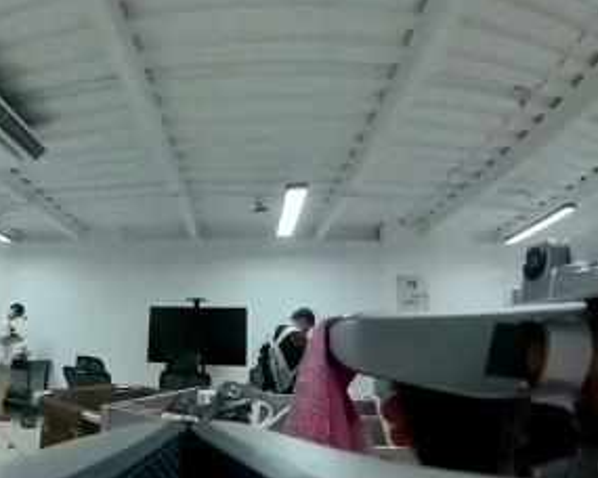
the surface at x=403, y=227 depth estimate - 4.54 m
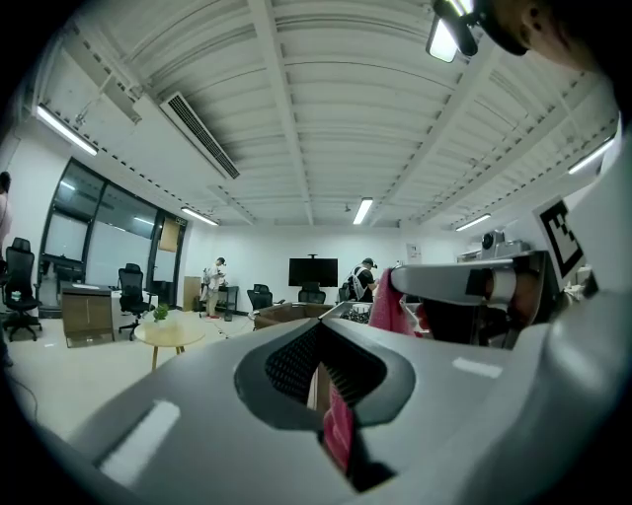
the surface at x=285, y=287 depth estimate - 3.50 m
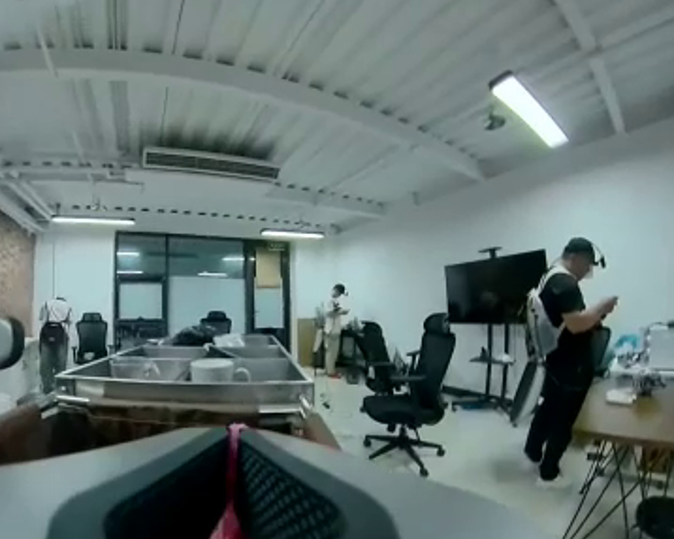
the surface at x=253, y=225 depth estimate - 4.40 m
